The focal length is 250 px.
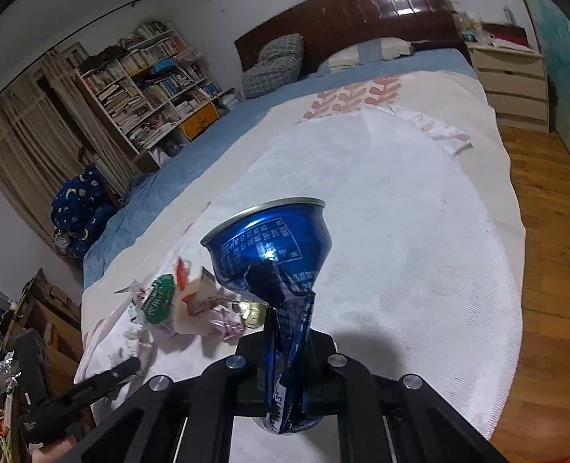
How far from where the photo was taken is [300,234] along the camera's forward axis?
7.7 centimetres

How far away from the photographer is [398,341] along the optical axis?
156mm

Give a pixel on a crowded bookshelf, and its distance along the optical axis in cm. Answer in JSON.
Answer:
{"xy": [150, 88], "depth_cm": 184.4}

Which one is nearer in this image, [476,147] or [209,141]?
[476,147]

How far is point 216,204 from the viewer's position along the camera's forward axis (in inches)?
21.17

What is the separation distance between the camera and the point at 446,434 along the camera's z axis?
0.131ft

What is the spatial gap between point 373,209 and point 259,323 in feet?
0.584

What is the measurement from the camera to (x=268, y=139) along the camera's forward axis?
2.441 ft

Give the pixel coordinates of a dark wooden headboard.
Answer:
[347, 23]

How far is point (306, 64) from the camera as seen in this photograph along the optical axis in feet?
5.156

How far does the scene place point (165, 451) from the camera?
0.141ft

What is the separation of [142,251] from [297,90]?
3.723 ft

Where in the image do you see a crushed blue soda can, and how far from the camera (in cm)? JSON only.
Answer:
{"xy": [275, 260], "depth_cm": 7.3}

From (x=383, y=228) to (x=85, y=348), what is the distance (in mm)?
563

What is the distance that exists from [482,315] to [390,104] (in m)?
0.549

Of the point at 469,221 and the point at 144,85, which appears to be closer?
the point at 469,221

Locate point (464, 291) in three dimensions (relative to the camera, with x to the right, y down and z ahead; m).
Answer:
(0.146, 0.044, 0.156)

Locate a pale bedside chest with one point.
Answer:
[512, 83]

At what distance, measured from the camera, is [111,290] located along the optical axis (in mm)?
495

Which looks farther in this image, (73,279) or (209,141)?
(73,279)

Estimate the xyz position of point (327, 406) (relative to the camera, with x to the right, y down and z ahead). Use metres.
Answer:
(0.013, 0.053, 0.060)
